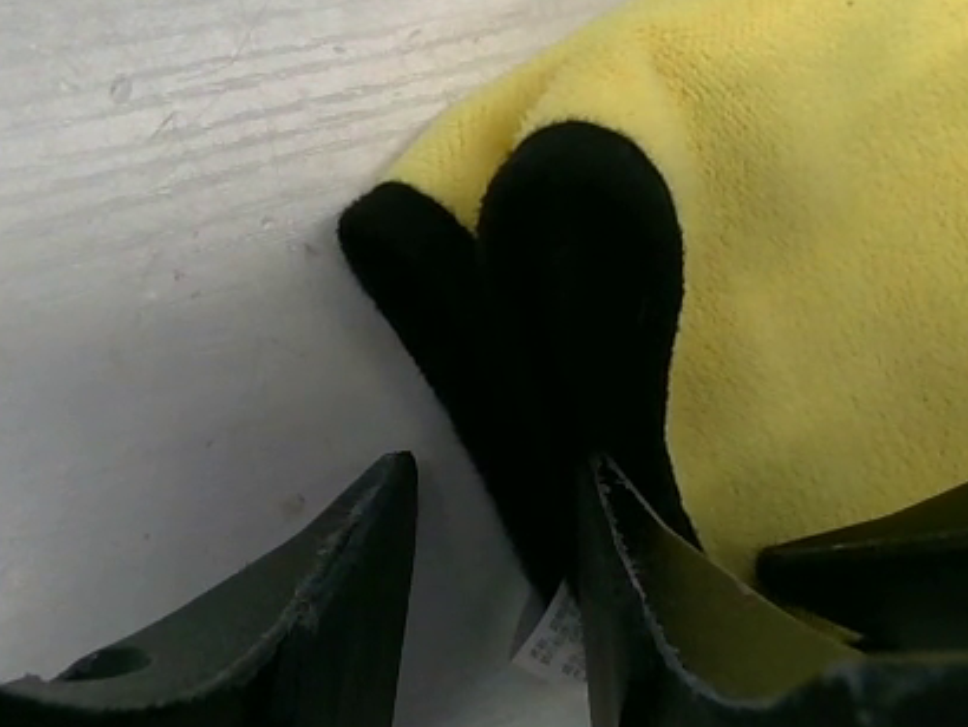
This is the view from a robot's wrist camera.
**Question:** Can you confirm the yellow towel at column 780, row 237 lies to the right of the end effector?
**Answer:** Yes.

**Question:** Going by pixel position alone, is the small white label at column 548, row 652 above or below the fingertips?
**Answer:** Below.

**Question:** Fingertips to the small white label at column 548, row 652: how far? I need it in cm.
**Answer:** 4.0 cm.

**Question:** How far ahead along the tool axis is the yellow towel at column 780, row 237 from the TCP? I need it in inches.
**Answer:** 1.7 in.

